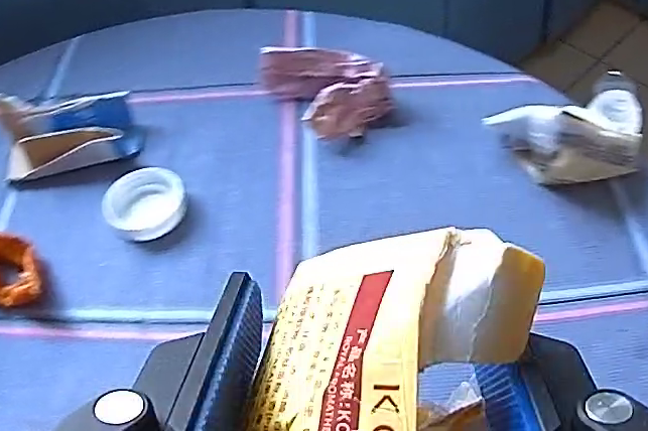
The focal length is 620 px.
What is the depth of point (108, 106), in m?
0.336
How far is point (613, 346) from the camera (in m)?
0.245
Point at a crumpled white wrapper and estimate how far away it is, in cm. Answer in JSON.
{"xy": [569, 138], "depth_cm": 28.2}
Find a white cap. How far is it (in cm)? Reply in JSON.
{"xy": [146, 205], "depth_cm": 30.5}
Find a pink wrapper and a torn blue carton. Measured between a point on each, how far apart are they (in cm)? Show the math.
Pink wrapper: at (342, 92), depth ≈ 33.7 cm
Torn blue carton: at (69, 144), depth ≈ 31.6 cm
Gap in the image plane ≈ 15.3 cm
Depth gap = 33.7 - 31.6 = 2.1 cm
Total distance = √(gap in the image plane² + depth gap²) = √(15.3² + 2.1²) = 15.4 cm
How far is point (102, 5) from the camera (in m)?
0.555
